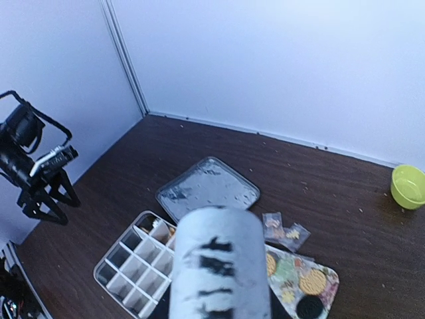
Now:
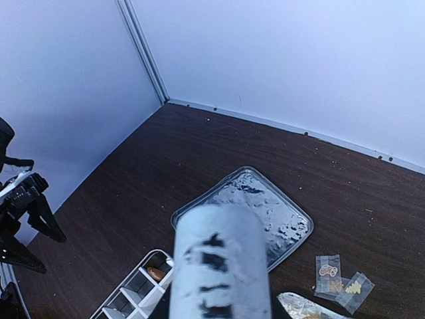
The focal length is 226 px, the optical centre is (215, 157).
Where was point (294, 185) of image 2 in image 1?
[246, 168]
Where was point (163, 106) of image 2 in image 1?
[144, 117]
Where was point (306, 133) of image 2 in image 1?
[257, 132]
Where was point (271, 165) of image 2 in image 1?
[229, 155]
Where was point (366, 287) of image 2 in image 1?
[304, 234]
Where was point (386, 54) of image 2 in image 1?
[310, 68]
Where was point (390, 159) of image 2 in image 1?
[326, 148]
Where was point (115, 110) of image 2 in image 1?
[105, 119]
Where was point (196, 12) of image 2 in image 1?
[173, 42]
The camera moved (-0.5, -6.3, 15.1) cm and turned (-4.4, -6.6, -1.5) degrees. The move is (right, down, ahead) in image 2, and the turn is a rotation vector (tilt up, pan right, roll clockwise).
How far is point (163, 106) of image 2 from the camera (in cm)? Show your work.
Same point in image 1: (144, 117)
Lens distortion: small
Corrected for the turn = (144, 117) rotated by (4.4, 6.6, 1.5) degrees = (172, 99)
Disparity in x = 172 - 163 = 9 px, too small to triangulate
Depth by eye ≈ 70.0 cm
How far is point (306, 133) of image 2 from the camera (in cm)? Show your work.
Same point in image 1: (257, 132)
Lens distortion: too large to triangulate
Depth by eye ≈ 48.0 cm
